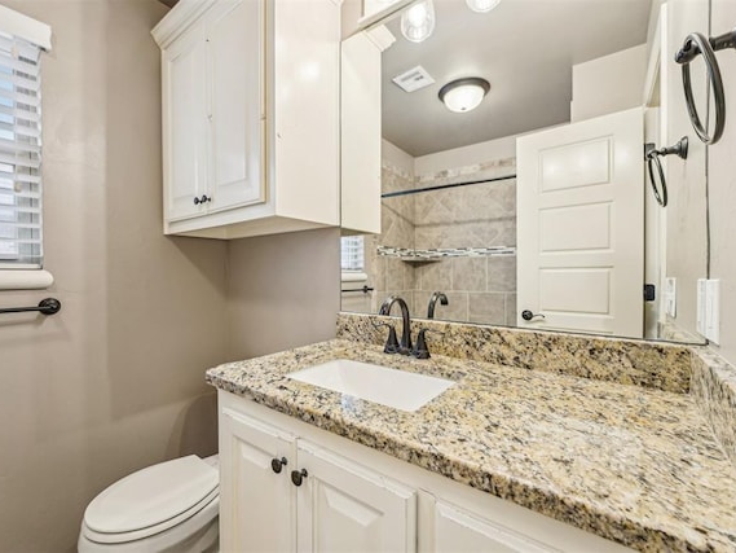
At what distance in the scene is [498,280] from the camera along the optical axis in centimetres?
112

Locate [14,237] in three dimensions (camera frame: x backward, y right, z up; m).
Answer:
(-1.15, -1.25, 0.14)

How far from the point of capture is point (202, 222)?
1362 millimetres

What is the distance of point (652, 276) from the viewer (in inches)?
36.4

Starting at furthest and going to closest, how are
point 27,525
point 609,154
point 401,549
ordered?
point 27,525 → point 609,154 → point 401,549

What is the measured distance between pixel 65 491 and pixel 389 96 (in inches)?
78.5

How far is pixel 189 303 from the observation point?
5.40ft

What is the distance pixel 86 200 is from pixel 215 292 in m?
0.68

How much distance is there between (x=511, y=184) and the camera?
1116 mm

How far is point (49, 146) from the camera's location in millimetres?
1205

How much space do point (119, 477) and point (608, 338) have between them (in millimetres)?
1887

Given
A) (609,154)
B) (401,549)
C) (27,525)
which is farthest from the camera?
(27,525)

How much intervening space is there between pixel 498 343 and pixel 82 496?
5.51 ft

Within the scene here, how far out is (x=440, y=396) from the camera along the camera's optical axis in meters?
0.76

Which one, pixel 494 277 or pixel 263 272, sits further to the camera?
pixel 263 272

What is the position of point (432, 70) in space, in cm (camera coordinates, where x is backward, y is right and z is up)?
(-130, 25, 79)

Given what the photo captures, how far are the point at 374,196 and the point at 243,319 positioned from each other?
948 mm

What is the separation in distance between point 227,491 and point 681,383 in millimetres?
1155

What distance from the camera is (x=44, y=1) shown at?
120cm

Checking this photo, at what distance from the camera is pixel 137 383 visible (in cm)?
146

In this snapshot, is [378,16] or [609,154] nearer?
[609,154]

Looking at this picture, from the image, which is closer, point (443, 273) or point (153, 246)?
point (443, 273)

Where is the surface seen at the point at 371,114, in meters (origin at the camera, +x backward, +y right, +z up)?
(-1.39, 0.01, 0.67)
